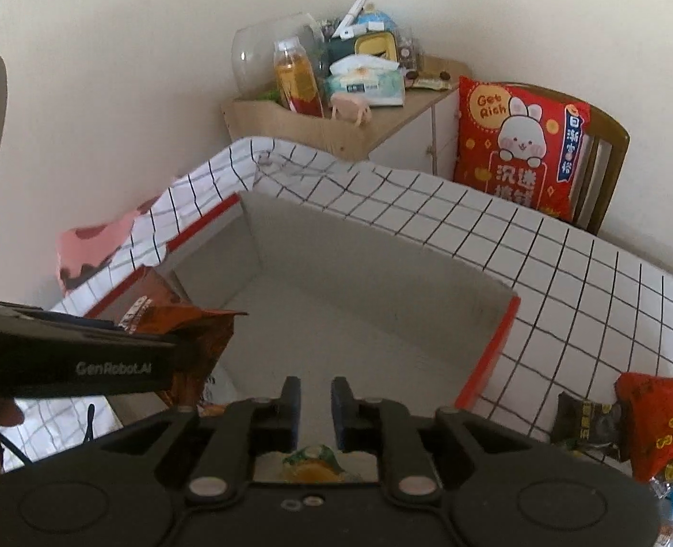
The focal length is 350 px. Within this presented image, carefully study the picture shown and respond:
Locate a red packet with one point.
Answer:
(656, 420)

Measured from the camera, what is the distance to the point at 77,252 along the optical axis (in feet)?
1.56

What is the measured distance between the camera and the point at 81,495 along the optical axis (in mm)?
40

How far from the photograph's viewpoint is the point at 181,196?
1.715ft

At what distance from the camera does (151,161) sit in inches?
23.47

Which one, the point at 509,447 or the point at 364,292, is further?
the point at 364,292

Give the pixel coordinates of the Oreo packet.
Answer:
(198, 339)

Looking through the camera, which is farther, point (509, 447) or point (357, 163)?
point (357, 163)

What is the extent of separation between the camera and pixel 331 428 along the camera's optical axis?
10.40 inches

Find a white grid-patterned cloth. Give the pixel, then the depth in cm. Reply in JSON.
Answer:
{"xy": [561, 263], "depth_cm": 35.3}

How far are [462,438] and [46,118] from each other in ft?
2.21

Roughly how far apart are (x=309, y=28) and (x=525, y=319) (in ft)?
2.26

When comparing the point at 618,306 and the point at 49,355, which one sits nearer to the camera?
the point at 49,355

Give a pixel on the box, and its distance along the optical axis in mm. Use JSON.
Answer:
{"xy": [370, 273], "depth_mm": 293}

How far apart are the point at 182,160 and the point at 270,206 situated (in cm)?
43.9

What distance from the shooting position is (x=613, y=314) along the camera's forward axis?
292 millimetres

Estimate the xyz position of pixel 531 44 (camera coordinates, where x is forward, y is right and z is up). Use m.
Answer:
(0.689, 0.522, 0.617)

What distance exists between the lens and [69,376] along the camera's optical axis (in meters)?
0.09

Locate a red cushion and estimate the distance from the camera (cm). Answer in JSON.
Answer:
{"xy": [518, 144], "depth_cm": 76.6}

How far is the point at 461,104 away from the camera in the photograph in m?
0.81

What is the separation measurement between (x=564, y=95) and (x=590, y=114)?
0.286 ft

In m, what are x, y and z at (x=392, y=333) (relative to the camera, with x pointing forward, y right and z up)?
(0.320, 0.052, -0.054)
